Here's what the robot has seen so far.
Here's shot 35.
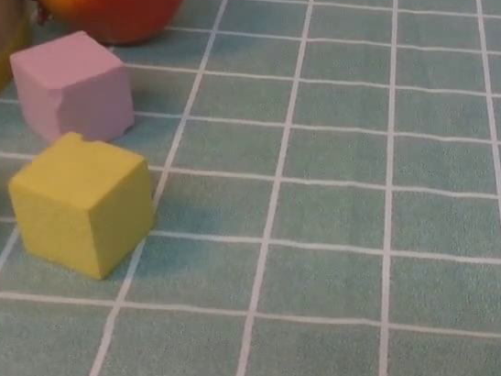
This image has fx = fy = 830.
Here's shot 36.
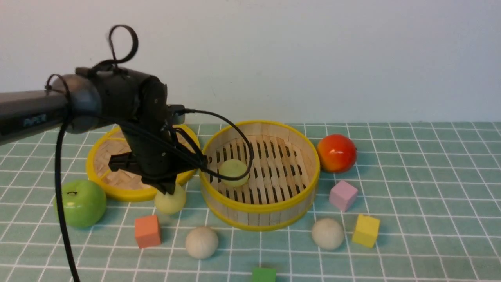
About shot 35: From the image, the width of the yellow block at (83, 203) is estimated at 0.054m.
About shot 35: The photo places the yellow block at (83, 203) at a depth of 0.286m.
